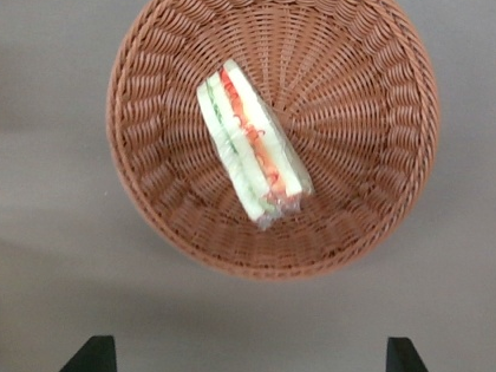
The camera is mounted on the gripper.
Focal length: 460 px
- need to line up on the sandwich near x=253, y=143, how much each way
- That's 1.5 centimetres left and 6.0 centimetres up.
- Along the direction of approach, how far does the sandwich near x=253, y=143 lie ahead of the tips?
- About 21.8 centimetres, forward only.
